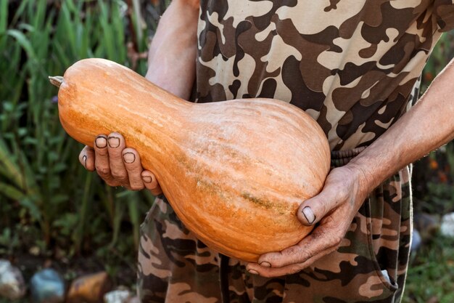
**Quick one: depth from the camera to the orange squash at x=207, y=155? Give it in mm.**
Around 1054 mm.

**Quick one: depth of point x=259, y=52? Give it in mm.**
Around 1129 mm.

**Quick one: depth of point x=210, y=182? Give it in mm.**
Around 1041 mm.

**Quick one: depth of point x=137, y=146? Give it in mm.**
Around 1095 mm.

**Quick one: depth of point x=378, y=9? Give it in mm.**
Around 1068 mm.

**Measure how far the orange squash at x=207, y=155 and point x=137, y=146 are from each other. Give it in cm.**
Around 9.8 cm.

